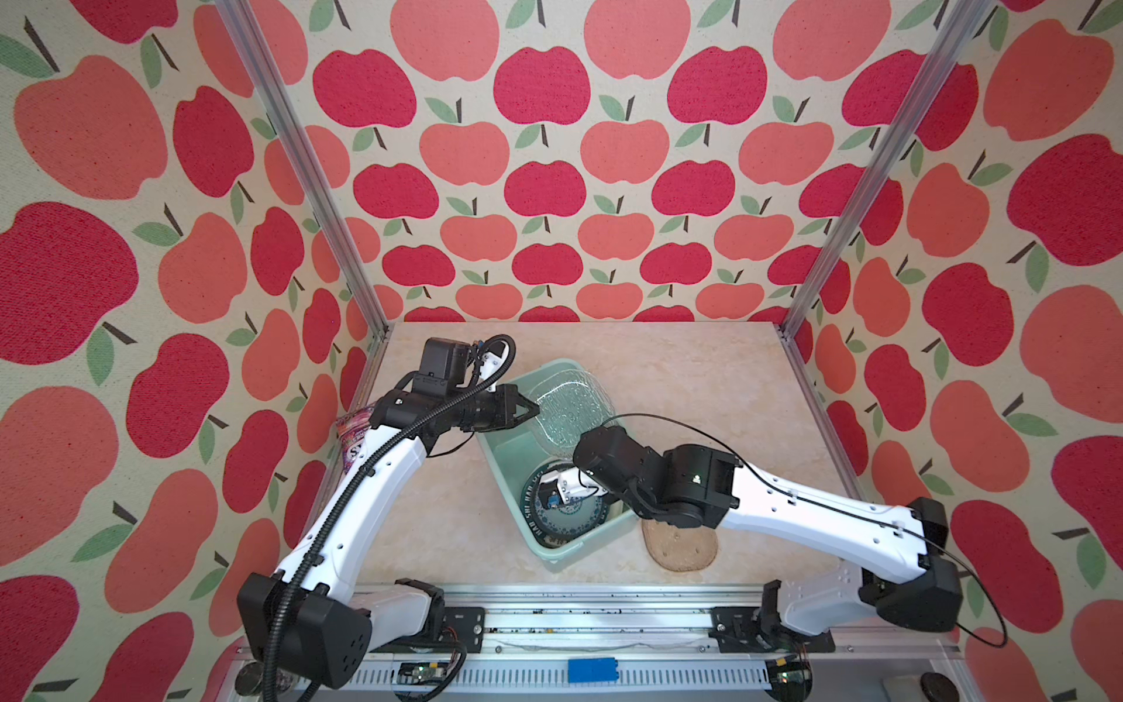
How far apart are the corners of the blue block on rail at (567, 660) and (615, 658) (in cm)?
8.0
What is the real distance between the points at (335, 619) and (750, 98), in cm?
105.1
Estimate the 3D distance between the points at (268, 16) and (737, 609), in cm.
131.1
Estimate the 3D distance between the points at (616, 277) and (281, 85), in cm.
81.0
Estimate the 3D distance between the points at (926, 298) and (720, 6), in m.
0.646
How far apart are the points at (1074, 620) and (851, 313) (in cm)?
63.6
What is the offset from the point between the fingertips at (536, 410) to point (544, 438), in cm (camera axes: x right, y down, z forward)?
1.5, 4.4, -2.3
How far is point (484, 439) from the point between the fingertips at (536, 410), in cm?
12.1
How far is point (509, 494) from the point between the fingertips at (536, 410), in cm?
14.6
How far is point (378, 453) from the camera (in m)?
0.483
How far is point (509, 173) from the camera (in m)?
0.948
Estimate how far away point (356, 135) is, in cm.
87.3
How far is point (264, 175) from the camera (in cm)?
79.9
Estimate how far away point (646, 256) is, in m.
1.107
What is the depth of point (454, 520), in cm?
88.5
